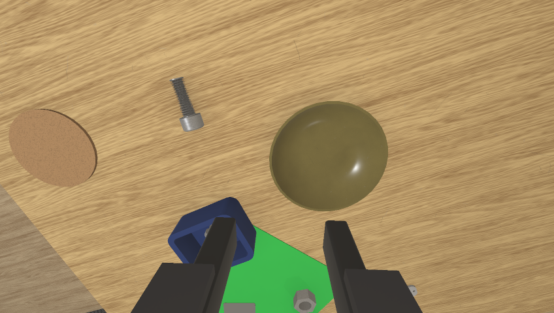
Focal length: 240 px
Looking through the camera, the coaster at (53, 147) is about 11.9 in away.
The z-distance from the camera to the nut at (303, 297) is 14.9 in.
From the bolt at (188, 114) to the bowl at (328, 156) it is 7.0 in.
The distance from the nut at (303, 297) to the spot at (139, 109) is 14.3 in.
The real-world distance between the spot at (262, 278) and the coaster at (53, 147) is approximately 13.6 in.
Relative to the camera, the tray at (205, 218) sits at a depth of 11.8 in.
The distance separating the tray at (205, 218) and the spot at (53, 159) is roughly 8.3 in.
